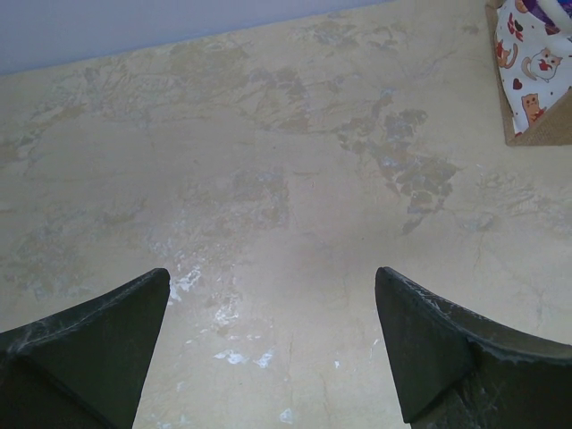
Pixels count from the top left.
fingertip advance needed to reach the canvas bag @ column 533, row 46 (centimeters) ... 31.9
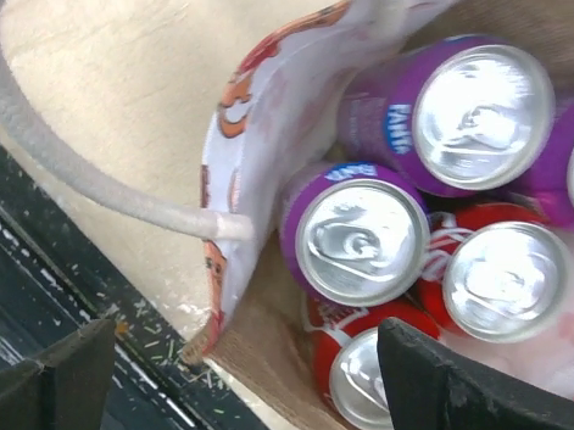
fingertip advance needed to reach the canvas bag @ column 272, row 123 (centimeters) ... 11.4
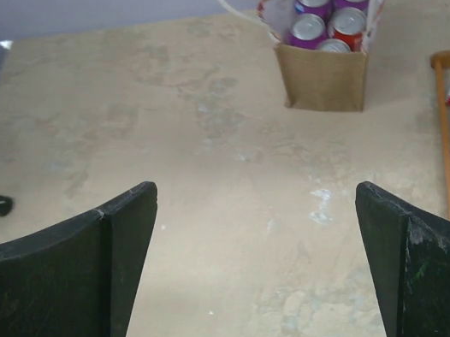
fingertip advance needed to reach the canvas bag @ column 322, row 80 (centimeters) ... 34.2
